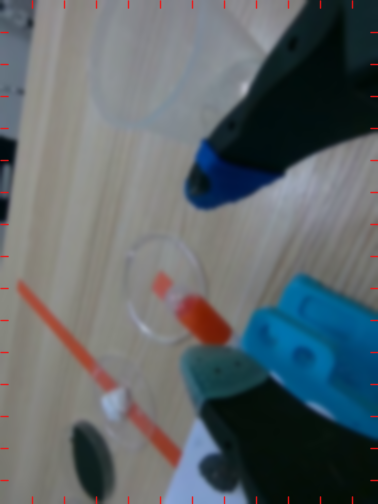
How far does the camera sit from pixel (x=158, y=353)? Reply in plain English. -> In camera coordinates, pixel (x=158, y=353) has a depth of 269 mm.
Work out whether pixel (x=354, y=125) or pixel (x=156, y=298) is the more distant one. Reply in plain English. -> In this photo, of pixel (x=354, y=125) and pixel (x=156, y=298), the more distant one is pixel (x=156, y=298).
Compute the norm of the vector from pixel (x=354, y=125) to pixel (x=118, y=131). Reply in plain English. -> From pixel (x=354, y=125) to pixel (x=118, y=131) it is 244 mm.
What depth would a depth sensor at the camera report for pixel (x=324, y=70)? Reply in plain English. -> From the viewpoint of this photo, pixel (x=324, y=70) is 66 mm away.
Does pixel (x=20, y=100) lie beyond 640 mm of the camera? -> yes
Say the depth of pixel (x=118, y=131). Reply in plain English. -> From the lens, pixel (x=118, y=131) is about 290 mm away.
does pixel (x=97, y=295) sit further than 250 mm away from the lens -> yes
